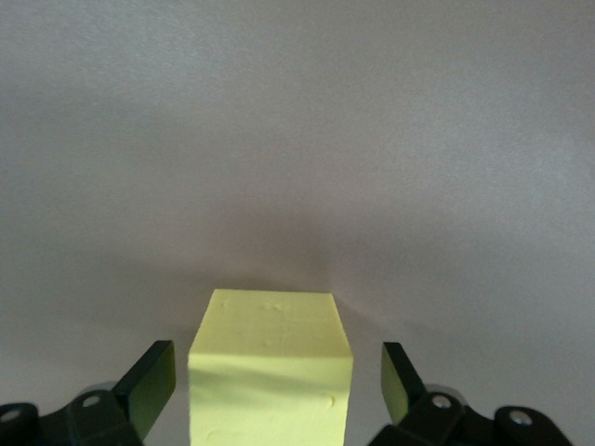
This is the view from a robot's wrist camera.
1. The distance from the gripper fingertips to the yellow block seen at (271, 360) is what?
Around 41 mm, I'd say.
